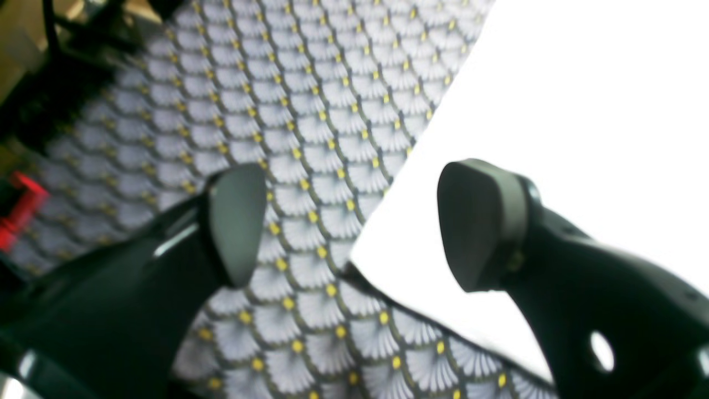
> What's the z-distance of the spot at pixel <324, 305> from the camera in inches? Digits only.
7.5
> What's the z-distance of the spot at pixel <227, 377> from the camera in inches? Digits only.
7.0
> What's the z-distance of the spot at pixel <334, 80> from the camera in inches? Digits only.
10.0
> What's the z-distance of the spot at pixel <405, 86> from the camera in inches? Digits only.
9.8
